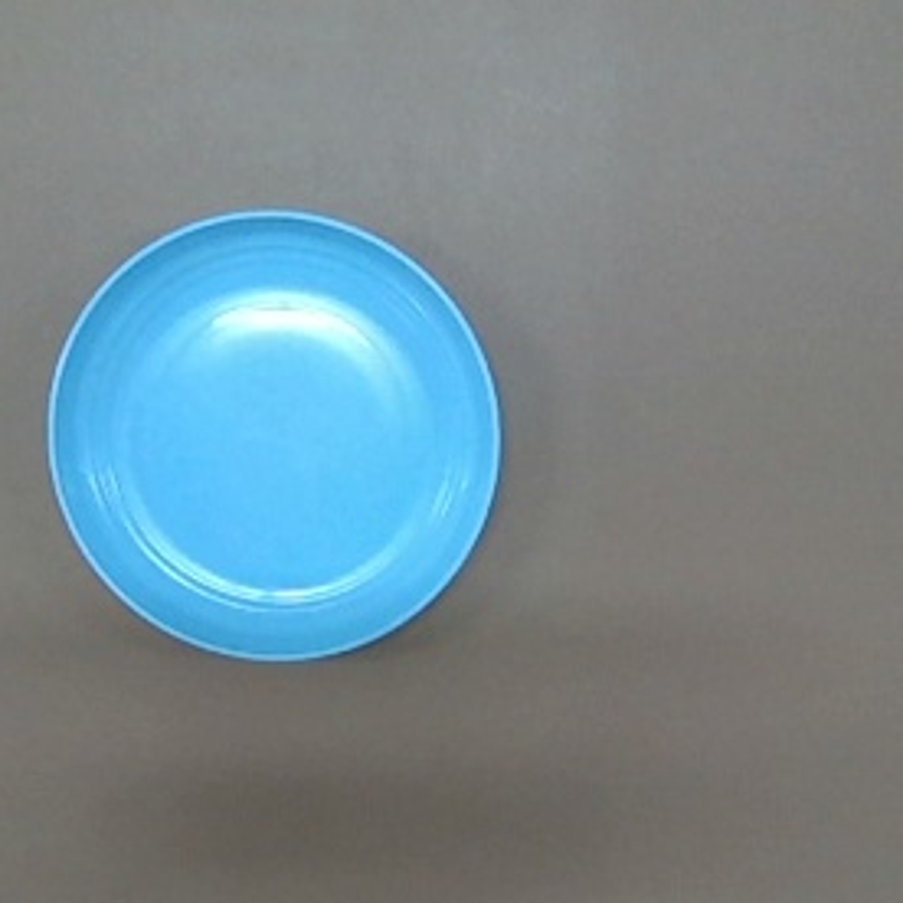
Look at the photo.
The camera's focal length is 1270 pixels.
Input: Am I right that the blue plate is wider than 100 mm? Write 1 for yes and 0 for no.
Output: 1
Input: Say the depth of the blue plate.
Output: 573 mm
